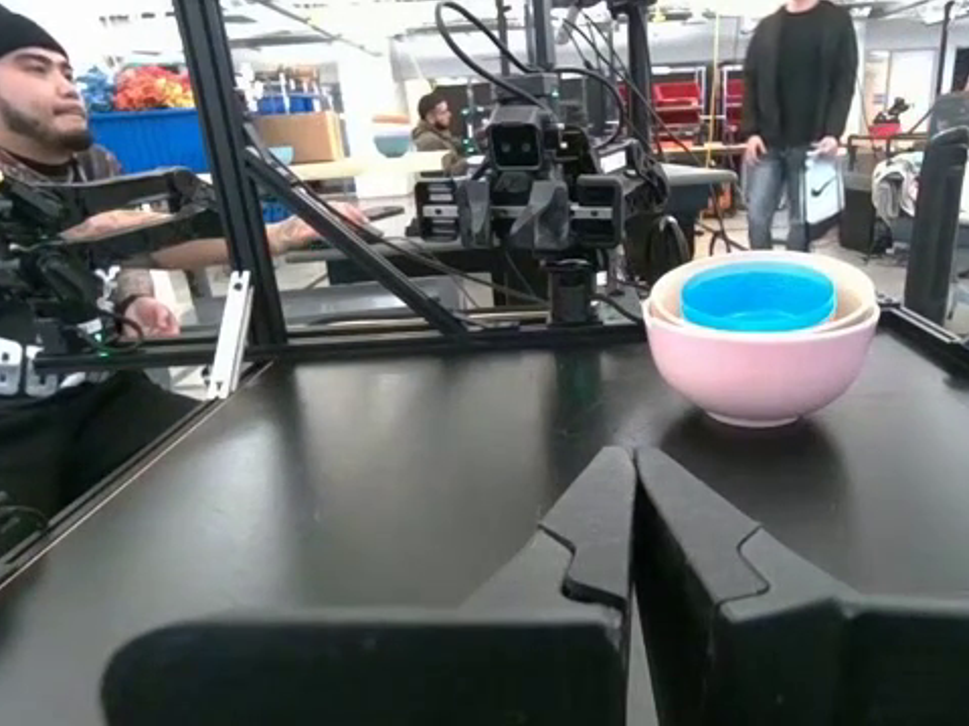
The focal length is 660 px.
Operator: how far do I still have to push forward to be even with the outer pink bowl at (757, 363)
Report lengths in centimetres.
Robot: 33.3
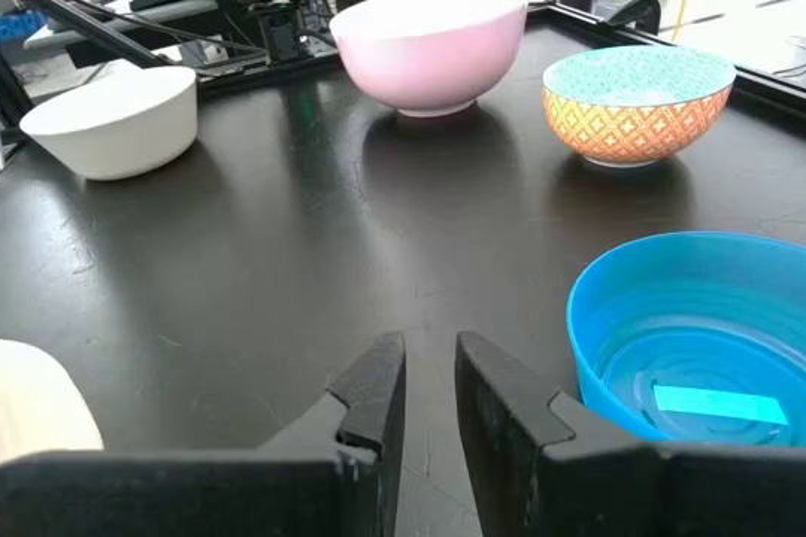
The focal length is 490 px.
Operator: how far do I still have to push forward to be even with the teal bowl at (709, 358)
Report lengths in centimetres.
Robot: 7.8
